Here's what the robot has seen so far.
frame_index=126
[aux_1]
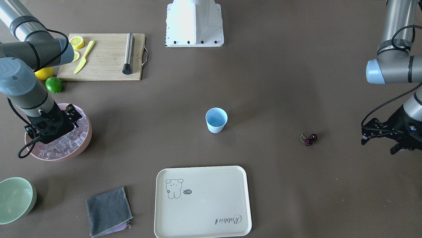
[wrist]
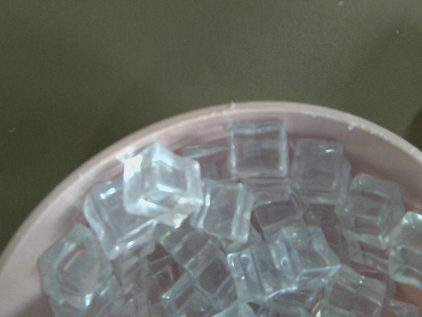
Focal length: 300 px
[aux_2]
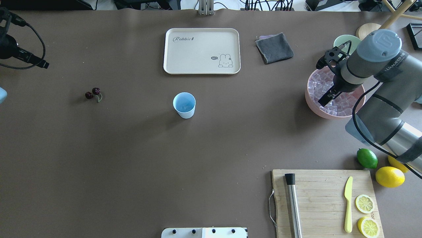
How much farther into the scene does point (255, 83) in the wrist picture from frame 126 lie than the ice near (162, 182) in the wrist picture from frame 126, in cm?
8.6 centimetres
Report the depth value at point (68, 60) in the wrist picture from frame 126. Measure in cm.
18.6 centimetres
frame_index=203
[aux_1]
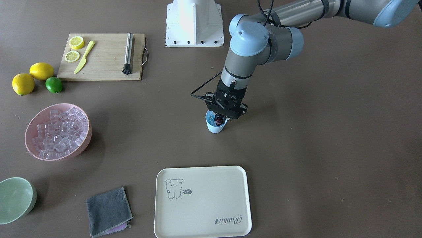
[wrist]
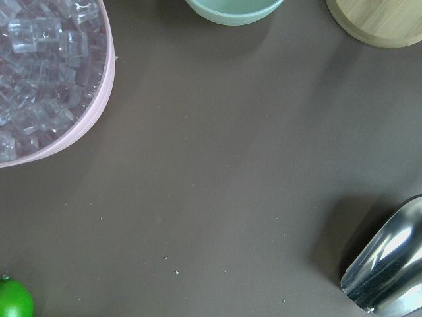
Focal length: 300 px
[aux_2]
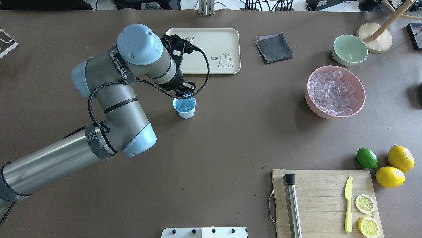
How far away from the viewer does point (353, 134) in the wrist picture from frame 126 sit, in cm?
11.3 centimetres
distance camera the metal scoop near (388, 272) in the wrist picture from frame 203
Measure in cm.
32.3 centimetres
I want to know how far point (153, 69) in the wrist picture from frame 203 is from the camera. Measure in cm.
35.1 centimetres
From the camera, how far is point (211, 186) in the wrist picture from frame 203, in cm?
34.0 centimetres
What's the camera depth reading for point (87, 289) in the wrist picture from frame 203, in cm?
32.9 centimetres
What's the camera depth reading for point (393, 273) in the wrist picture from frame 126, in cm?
13.6 centimetres
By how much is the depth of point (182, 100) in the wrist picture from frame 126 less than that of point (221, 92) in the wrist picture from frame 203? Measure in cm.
15.4 centimetres
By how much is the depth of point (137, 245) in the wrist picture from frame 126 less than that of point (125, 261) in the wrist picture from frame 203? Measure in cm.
19.7 centimetres
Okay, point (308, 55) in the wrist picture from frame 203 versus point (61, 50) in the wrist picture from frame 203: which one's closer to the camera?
point (61, 50) in the wrist picture from frame 203
